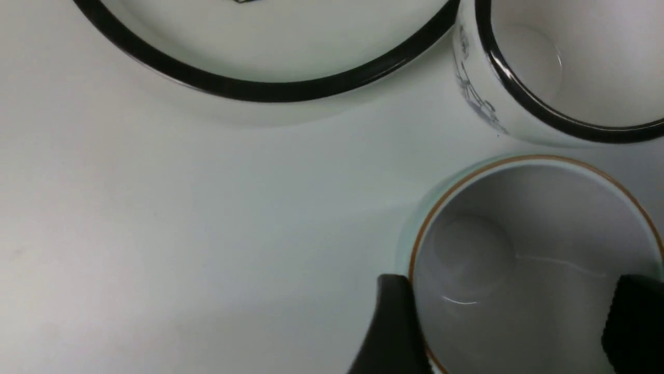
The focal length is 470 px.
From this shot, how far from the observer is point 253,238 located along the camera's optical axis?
0.653 ft

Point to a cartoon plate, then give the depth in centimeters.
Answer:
(259,41), 19.4 centimeters

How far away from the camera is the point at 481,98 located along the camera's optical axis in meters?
0.144

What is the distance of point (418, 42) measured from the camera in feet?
0.584

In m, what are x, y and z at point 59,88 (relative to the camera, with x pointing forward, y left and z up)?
(0.198, 0.115, 0.044)

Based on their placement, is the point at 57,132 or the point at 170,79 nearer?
the point at 170,79

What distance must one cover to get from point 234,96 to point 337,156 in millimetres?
50

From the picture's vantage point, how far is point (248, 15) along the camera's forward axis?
0.637 ft

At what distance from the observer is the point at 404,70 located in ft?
0.660

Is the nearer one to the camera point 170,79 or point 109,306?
point 170,79

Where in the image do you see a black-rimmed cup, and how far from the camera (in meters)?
[570, 62], 0.188 meters

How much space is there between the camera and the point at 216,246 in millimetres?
199

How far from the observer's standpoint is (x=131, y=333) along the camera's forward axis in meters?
0.198

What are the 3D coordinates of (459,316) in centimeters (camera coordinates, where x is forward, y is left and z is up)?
(18.8, -5.0, -4.9)

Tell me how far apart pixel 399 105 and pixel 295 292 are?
0.091 meters

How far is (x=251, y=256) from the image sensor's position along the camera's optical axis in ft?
0.653

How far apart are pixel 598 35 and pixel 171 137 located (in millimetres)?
170

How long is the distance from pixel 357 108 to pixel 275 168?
0.043m
